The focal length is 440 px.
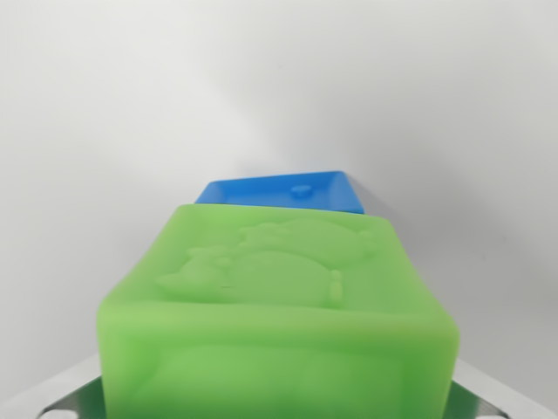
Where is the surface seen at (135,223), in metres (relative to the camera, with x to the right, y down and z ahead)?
(-0.061, 0.005, 0.181)

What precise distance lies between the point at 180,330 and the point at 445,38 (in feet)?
0.470

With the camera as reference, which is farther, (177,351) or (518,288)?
(518,288)

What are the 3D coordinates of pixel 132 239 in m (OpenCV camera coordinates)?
(-0.063, 0.012, 0.183)

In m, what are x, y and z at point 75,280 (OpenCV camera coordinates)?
(-0.089, 0.030, 0.188)

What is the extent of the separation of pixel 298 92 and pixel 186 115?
4.4 centimetres

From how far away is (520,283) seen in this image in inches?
7.35

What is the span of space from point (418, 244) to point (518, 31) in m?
0.087

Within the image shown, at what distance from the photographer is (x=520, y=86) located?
0.542ft

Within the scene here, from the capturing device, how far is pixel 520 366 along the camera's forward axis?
197mm

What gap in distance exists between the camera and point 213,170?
175 millimetres

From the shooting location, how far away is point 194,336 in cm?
6.9

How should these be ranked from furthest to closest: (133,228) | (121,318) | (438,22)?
1. (133,228)
2. (438,22)
3. (121,318)

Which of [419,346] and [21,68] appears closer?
[419,346]

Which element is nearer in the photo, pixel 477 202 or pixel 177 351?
pixel 177 351

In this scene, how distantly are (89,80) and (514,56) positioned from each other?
0.157 meters

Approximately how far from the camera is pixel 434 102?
16.7 cm

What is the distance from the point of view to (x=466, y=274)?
0.186 meters

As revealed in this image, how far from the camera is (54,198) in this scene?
0.178 m

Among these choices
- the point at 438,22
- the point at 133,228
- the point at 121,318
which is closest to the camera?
the point at 121,318

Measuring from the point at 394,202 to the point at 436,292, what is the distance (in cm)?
4.4

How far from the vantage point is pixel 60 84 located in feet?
0.546

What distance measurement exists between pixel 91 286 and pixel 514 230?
178mm
